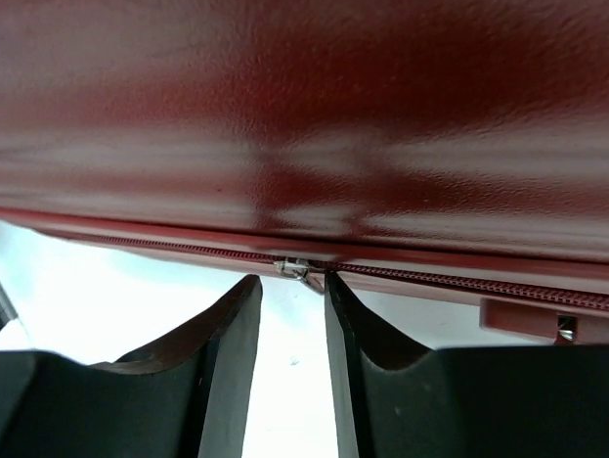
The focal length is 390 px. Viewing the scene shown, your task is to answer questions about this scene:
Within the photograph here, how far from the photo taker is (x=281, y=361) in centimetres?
25.6

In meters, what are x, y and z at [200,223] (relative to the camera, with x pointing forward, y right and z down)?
(0.124, -0.033, -0.002)

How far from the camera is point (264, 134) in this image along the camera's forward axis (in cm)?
7.1

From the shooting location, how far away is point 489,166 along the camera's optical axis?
0.206ft

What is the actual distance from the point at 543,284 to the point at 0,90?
133 millimetres

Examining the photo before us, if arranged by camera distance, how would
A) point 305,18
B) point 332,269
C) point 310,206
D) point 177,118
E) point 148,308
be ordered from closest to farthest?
point 305,18
point 177,118
point 310,206
point 332,269
point 148,308

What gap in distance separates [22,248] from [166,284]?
8.03 inches

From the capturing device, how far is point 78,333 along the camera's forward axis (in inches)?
13.17

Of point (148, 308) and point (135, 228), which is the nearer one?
point (135, 228)

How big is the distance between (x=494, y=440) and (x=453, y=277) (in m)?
0.09

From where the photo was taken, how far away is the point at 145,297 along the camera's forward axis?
31.8cm

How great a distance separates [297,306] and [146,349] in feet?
0.62

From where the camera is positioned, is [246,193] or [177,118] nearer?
[177,118]

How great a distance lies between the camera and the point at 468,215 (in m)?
0.08

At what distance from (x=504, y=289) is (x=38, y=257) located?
0.43m

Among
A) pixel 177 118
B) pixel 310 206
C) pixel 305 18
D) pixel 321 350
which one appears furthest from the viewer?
pixel 321 350

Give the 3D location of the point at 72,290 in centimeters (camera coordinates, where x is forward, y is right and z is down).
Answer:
(35.3, -21.3, 5.6)

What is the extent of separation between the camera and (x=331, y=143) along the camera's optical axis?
68mm

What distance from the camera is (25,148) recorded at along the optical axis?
10.3 centimetres

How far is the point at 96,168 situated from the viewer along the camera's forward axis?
10.4 cm

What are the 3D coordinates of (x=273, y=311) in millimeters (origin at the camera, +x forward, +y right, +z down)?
(269, -22, 58)

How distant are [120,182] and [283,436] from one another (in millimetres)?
200
